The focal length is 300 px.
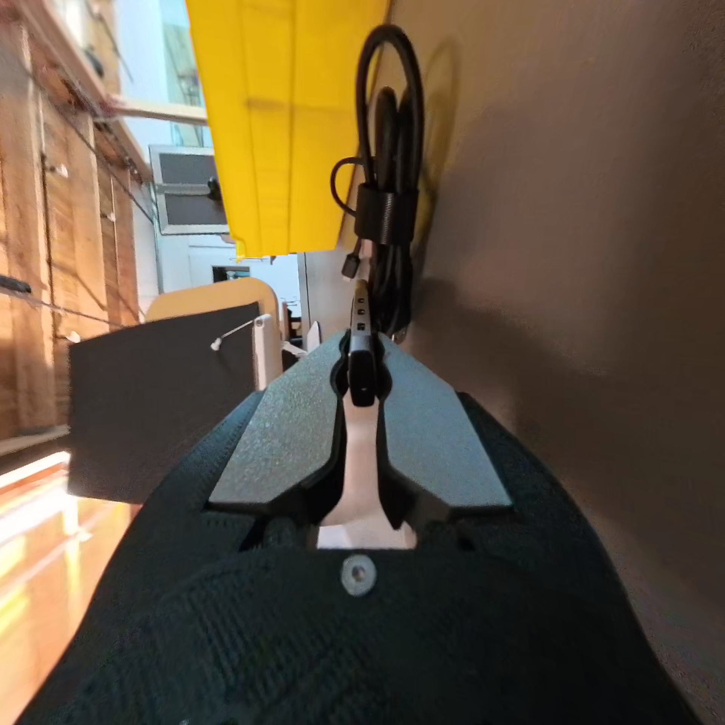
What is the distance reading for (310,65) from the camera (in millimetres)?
180

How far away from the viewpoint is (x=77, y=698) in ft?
0.126

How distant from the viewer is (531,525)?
0.061m

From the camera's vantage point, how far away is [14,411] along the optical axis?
321.0 centimetres

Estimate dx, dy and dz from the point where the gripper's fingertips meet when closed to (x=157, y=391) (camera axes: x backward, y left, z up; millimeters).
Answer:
(-330, 325, -61)

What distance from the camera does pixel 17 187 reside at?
3.319 metres

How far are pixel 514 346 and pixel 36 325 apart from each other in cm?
486.2

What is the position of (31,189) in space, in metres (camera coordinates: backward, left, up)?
(-3.359, 3.659, 1.912)

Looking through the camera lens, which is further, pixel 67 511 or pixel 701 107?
pixel 67 511

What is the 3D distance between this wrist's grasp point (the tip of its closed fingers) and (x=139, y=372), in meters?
0.505

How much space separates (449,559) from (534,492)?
0.028 meters

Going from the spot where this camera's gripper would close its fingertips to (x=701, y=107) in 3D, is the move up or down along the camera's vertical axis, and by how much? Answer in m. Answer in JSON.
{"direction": "up", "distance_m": 0.031}

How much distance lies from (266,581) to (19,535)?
11.466 ft

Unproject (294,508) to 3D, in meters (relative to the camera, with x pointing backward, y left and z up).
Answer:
(-0.066, 0.015, -0.032)

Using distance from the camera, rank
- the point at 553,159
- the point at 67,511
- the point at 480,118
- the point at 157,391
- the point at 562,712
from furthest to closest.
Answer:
the point at 67,511, the point at 157,391, the point at 480,118, the point at 553,159, the point at 562,712

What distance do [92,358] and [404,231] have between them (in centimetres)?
65.6

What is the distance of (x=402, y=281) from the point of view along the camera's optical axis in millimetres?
150

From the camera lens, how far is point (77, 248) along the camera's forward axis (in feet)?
14.643

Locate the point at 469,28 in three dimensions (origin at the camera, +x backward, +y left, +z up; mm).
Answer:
(-110, -39, 121)

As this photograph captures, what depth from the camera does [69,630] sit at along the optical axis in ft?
10.943

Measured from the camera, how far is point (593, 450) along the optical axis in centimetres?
7.9

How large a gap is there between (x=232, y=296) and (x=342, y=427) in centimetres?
43.0

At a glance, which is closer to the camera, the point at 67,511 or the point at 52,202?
the point at 67,511

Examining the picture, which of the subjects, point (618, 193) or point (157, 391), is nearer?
point (618, 193)

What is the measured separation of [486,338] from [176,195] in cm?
103.0

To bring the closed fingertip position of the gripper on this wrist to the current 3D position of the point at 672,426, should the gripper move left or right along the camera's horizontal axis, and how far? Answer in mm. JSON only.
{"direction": "right", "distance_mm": 64}

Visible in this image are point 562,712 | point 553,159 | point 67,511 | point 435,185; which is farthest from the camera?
point 67,511
